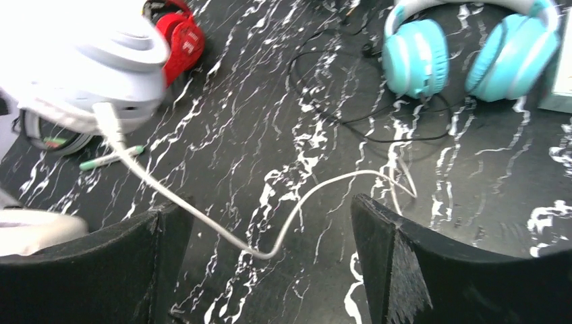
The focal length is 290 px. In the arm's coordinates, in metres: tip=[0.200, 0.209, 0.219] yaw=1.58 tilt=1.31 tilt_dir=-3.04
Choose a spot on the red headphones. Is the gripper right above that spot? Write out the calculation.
Red headphones: pixel (169, 13)
Where the gripper would land: (338, 250)
Error right in the image ≈ -0.219 m
Error up in the image ≈ 0.356 m
Image right, in the arm's axes = (cos(yaw), sin(yaw)) = (cos(1.58), sin(1.58)) = (-0.009, 1.000)
Image up, in the arm's axes = (-sin(yaw), cos(yaw)) = (-1.000, -0.009)
Move = error right × image right + error up × image up = -0.219 × (-0.009, 1.000) + 0.356 × (-1.000, -0.009) = (-0.354, -0.222) m
Target = tip + move = (0.200, 0.209) + (-0.354, -0.222) = (-0.154, -0.013) m
Length of the move = √((-0.354)² + (-0.222)²) = 0.418 m
Lined up (within 0.02 m)? 0.418 ≥ 0.02, so no
